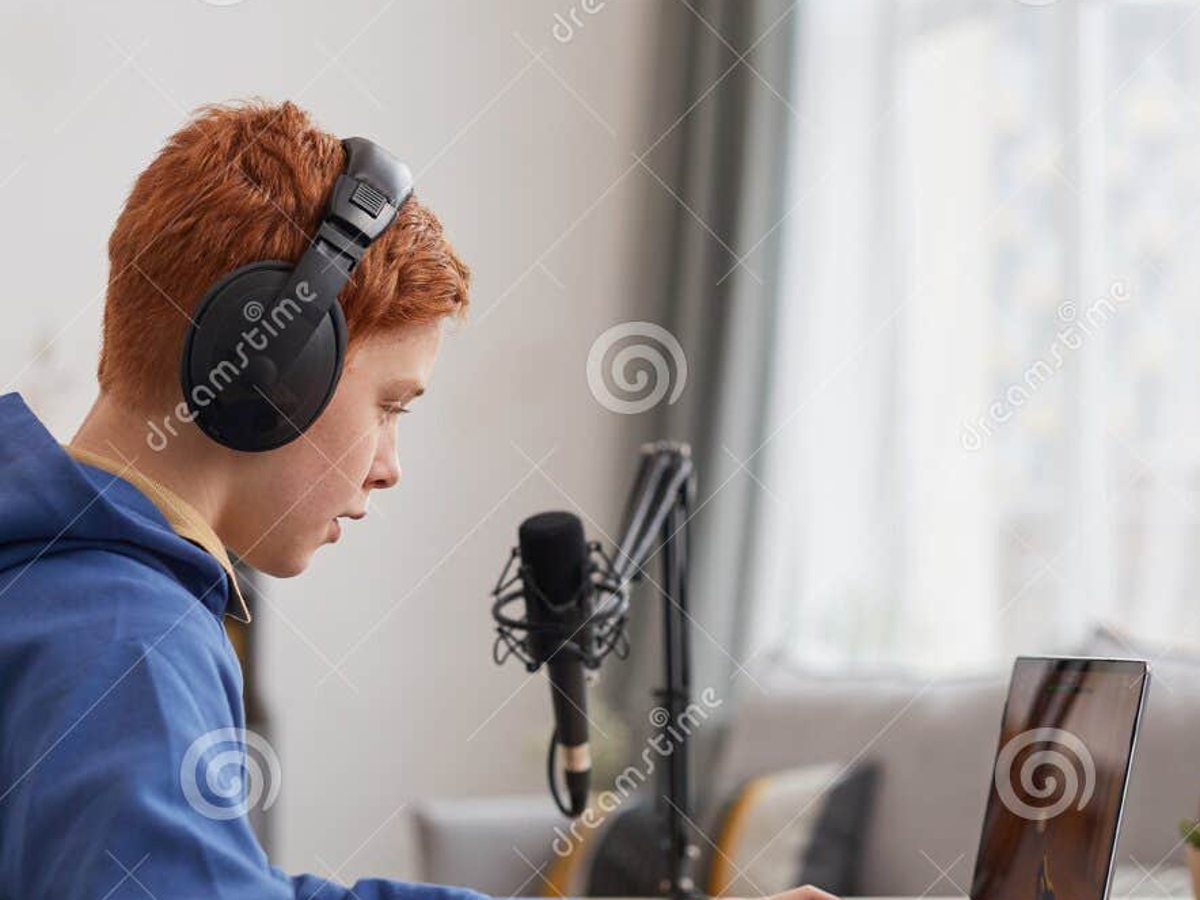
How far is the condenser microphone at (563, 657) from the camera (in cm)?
146.3
